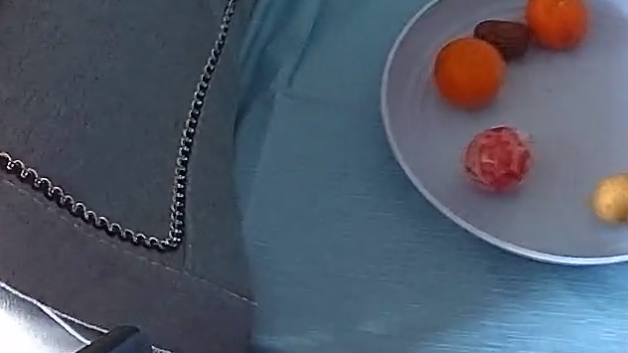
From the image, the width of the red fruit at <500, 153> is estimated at 1.3 in.
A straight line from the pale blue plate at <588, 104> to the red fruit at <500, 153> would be 2.9 in long.
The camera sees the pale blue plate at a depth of 15.8 in.
